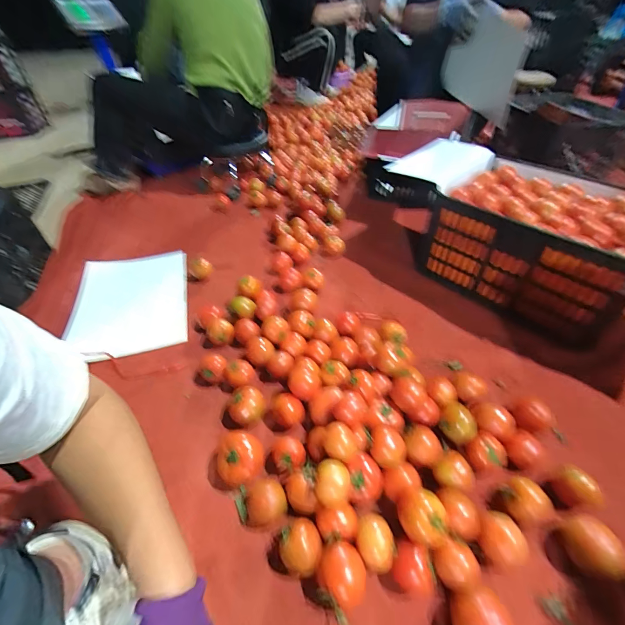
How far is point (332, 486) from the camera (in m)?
0.481
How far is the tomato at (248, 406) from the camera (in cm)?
64.6
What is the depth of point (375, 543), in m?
0.459
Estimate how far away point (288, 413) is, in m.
0.608
